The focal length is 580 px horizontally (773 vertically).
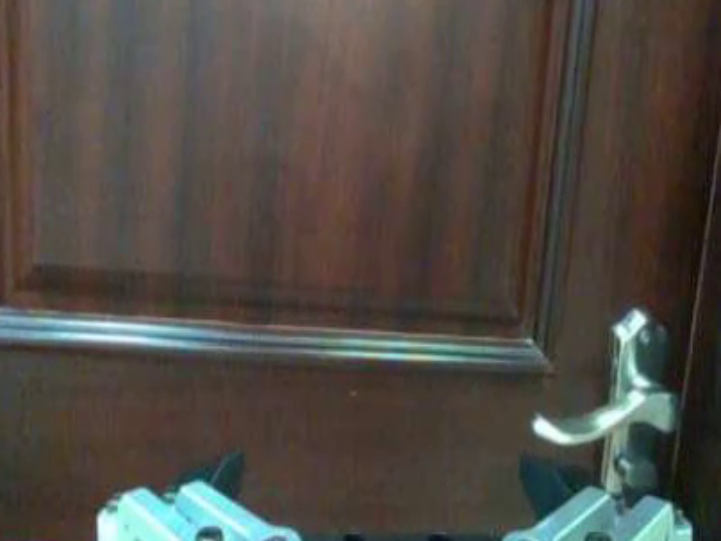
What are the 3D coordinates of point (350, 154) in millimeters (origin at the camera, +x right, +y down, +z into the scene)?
(-8, -63, 418)

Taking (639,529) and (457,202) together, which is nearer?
(639,529)

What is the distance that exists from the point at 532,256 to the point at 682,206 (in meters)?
0.122

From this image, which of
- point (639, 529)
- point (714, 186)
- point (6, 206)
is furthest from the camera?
point (714, 186)

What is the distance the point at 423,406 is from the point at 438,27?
211 millimetres

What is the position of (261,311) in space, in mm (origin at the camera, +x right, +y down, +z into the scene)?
(-74, 22, 425)

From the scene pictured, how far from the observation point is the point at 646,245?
45.1 cm

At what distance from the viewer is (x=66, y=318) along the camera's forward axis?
1.347ft

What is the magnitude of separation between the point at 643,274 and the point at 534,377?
104 mm

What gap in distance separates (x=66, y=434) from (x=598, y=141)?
0.427 metres

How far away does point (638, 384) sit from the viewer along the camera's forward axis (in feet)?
1.477

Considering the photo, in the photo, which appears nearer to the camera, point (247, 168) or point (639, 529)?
point (639, 529)

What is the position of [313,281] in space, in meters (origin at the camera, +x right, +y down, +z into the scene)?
(-0.036, 0.006, 0.426)

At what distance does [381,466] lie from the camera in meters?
0.450

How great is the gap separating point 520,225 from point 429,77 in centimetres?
10.8

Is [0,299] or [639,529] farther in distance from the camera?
[0,299]

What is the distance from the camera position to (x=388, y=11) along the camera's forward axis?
1.337ft

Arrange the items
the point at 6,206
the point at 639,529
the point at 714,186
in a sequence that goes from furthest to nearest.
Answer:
the point at 714,186
the point at 6,206
the point at 639,529

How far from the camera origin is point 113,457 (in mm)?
426

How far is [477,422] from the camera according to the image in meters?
0.453

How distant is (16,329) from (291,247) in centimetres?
20.0

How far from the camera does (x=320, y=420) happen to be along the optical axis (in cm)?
43.9

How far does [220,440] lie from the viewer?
433mm
